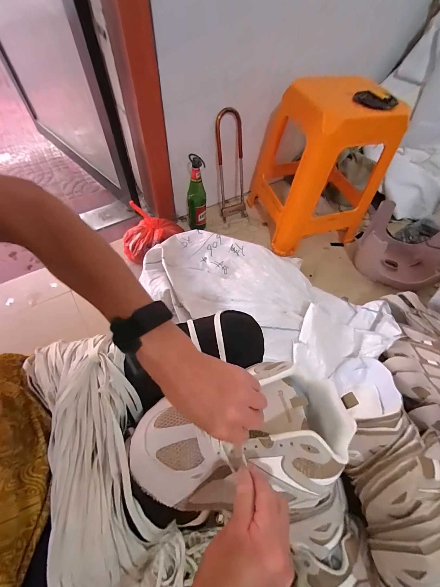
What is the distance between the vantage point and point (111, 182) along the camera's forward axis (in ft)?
3.321

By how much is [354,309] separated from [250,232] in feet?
1.569

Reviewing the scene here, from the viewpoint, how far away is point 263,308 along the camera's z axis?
73.6cm

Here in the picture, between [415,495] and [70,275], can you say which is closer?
[70,275]

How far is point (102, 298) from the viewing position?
22.9cm

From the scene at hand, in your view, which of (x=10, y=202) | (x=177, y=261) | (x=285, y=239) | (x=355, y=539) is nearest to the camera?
(x=10, y=202)

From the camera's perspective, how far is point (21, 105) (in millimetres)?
1377

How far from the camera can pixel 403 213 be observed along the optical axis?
1.118 metres

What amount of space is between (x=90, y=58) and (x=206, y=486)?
0.901 m

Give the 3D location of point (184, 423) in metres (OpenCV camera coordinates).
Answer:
(-0.043, 0.154, 0.295)

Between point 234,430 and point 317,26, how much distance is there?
1118mm

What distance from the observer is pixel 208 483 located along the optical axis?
0.283m

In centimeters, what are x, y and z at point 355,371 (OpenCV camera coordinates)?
(38.7, 22.3, 71.5)

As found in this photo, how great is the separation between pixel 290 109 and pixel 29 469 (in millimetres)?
1094

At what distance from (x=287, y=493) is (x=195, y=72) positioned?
795 mm

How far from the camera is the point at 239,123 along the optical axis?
854 mm

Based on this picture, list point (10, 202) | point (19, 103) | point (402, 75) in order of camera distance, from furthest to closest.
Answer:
point (19, 103)
point (402, 75)
point (10, 202)

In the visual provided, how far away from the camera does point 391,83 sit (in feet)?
3.642

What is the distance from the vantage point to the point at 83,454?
11.53 inches

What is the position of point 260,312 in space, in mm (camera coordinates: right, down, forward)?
(119, 56, 729)

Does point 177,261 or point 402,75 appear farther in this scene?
point 402,75

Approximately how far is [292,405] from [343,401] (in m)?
0.066

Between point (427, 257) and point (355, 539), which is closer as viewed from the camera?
point (355, 539)
